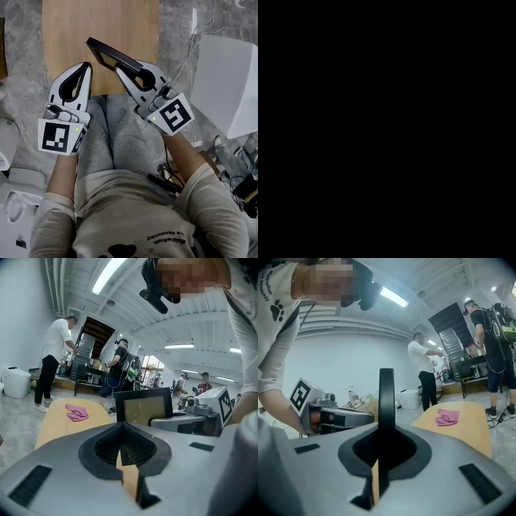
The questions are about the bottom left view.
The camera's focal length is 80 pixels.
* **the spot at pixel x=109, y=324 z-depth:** 221 centimeters
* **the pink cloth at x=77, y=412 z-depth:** 47 centimeters
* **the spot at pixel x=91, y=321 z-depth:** 214 centimeters
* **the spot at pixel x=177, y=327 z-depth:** 182 centimeters
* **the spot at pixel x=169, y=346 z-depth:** 267 centimeters
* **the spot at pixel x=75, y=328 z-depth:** 268 centimeters
